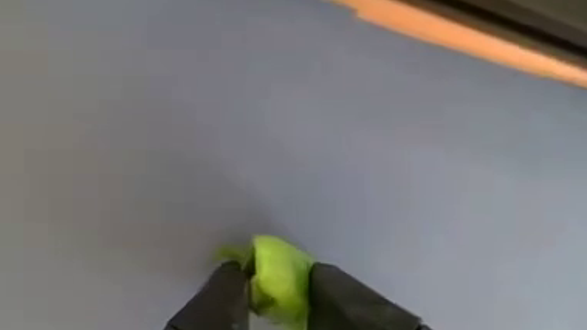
Question: please estimate depth for the spot at pixel x=384, y=144
Answer: 122 millimeters

Question: Guess how far the spot at pixel x=566, y=37 is from the lens.
Answer: 118 millimeters

Question: Quick sanity check: the spot at pixel x=465, y=10 more than 60 millimeters out from the camera?
Answer: yep

Question: distance from camera to the spot at pixel x=333, y=307?
Answer: 83 millimeters

Question: Which has the lower depth value, the spot at pixel x=344, y=262 or the spot at pixel x=16, y=234?
Answer: the spot at pixel x=16, y=234

